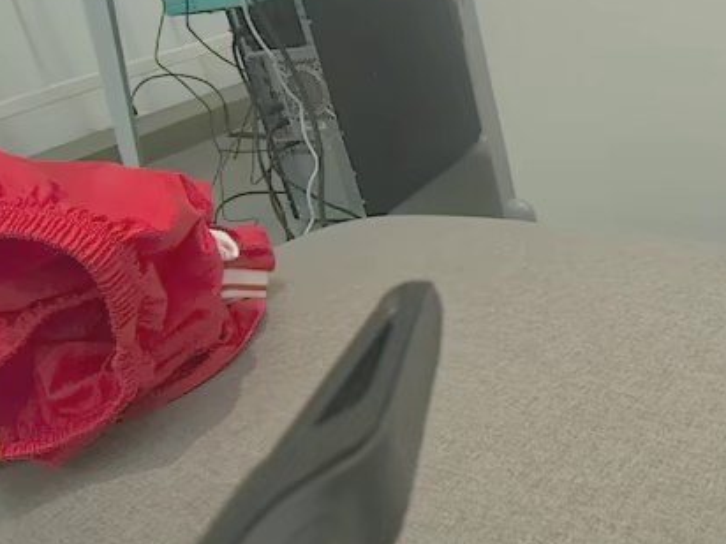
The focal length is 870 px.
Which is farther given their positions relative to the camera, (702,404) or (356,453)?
(702,404)

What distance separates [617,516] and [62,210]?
0.253 m

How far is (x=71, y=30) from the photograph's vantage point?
2766 millimetres

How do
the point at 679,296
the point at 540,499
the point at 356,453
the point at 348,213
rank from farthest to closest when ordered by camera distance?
1. the point at 348,213
2. the point at 679,296
3. the point at 540,499
4. the point at 356,453

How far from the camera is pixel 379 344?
0.099 metres

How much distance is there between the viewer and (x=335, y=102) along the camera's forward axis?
168.0 cm

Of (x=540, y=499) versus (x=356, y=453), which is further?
(x=540, y=499)

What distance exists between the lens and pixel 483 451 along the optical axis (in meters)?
0.356

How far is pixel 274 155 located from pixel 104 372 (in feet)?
4.281

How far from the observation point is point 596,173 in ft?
2.910

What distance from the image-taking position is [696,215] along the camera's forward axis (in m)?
0.812

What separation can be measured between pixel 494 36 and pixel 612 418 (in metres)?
0.639

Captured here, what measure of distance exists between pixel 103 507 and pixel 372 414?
35.8 cm

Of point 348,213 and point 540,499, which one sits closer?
point 540,499

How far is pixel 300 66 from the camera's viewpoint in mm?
1679

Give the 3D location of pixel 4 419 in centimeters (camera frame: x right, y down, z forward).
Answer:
(-15.1, 6.4, 43.6)

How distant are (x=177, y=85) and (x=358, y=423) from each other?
295.6 cm

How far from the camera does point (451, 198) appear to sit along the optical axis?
6.074ft

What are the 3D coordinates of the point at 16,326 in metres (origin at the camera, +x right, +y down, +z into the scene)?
(-0.144, 0.023, 0.431)

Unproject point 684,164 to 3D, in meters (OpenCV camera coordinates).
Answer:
(0.305, -0.103, 0.798)

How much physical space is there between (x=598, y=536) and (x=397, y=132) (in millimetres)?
1600

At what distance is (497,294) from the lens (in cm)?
49.0

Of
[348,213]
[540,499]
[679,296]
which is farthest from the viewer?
[348,213]
